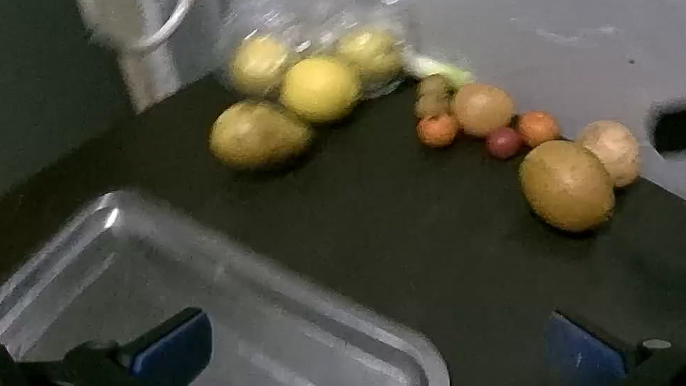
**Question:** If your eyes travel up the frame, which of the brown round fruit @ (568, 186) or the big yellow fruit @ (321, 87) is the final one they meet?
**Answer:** The big yellow fruit.

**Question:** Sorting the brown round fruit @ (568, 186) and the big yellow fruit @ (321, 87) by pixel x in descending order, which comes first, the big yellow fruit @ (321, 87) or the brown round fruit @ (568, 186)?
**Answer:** The brown round fruit.

